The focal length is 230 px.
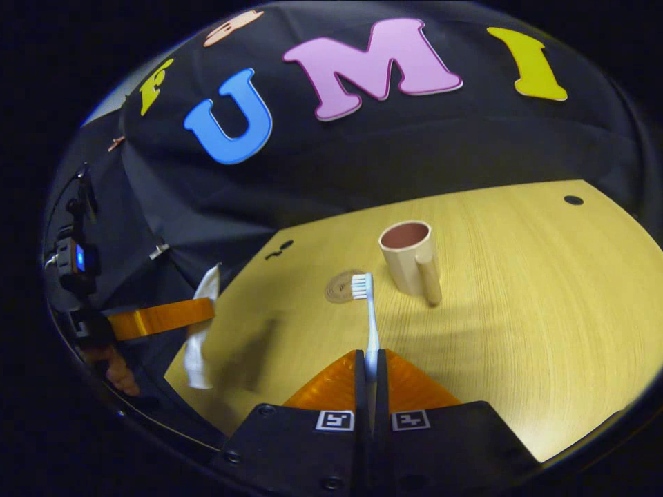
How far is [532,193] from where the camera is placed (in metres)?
0.36

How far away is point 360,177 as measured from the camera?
577 mm

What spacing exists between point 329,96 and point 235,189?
18.91 inches

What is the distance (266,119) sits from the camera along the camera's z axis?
0.48 meters

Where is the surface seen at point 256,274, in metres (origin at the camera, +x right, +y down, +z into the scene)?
(-0.232, 0.087, 0.652)

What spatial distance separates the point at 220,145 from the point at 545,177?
949 mm

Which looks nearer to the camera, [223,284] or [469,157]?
[469,157]

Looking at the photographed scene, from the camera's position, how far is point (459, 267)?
31.1 cm

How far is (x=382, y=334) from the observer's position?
0.909 ft

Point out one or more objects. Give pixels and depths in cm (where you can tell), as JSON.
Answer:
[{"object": "toothbrush", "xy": [373, 338]}, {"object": "desktop", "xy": [547, 276], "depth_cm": 19.8}]

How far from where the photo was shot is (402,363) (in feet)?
0.35

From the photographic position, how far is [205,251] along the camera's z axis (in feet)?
2.86

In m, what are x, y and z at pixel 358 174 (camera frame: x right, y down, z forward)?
(0.067, -0.227, 0.570)

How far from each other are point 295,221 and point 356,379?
2.427 feet

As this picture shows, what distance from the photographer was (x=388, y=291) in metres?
0.35

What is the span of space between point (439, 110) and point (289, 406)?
57.0 cm

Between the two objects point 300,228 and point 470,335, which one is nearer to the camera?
point 470,335

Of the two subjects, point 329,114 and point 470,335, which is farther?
point 329,114
